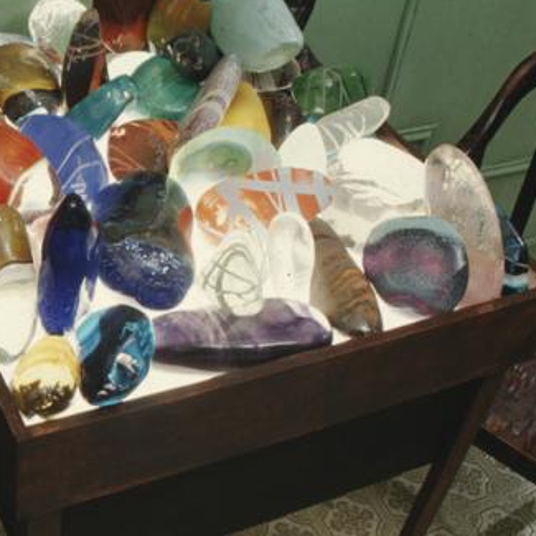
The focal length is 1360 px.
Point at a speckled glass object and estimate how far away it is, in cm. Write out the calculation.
Position in the image: (418, 264)
Edges: (370, 236), (464, 292)
Span in the image = √((464 - 370)² + (292 - 236)²) = 109 px
Real span ≈ 13.9 cm
Distance from the camera = focal length · real span / span in the image = 1360 · 13.9 / 109 = 173.4 cm
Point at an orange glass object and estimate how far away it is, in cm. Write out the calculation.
Position in the image: (263, 198)
Edges: (197, 213), (332, 185)
Span in the image = √((332 - 197)² + (213 - 185)²) = 138 px
Real span ≈ 17.9 cm
Distance from the camera = focal length · real span / span in the image = 1360 · 17.9 / 138 = 176.4 cm
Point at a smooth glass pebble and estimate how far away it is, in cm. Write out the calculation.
Position in the image: (238, 335)
Edges: (157, 342), (329, 327)
Span in the image = √((329 - 157)² + (342 - 327)²) = 173 px
Real span ≈ 20.6 cm
Distance from the camera = focal length · real span / span in the image = 1360 · 20.6 / 173 = 161.9 cm
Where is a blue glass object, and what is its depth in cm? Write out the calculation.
Position in the image: (66, 264)
Edges: (55, 333), (76, 195)
Span in the image = √((76 - 55)² + (333 - 195)²) = 140 px
Real span ≈ 16.4 cm
Distance from the camera = focal length · real span / span in the image = 1360 · 16.4 / 140 = 159.3 cm
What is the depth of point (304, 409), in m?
1.717
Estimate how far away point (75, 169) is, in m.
1.758
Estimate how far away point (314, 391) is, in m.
1.698
